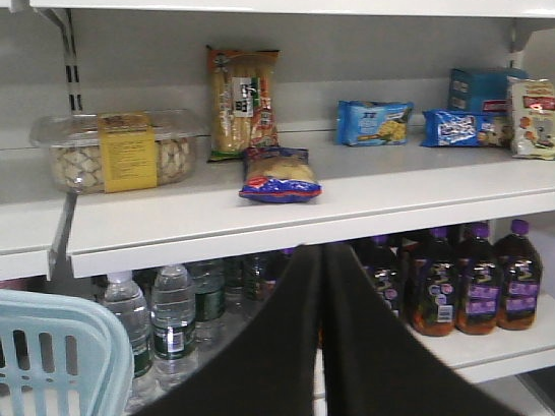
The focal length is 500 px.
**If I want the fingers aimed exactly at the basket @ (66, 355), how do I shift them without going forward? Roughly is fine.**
Roughly 179 millimetres to the left and 187 millimetres down.

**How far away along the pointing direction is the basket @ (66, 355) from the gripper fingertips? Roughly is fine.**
Around 182 millimetres to go.

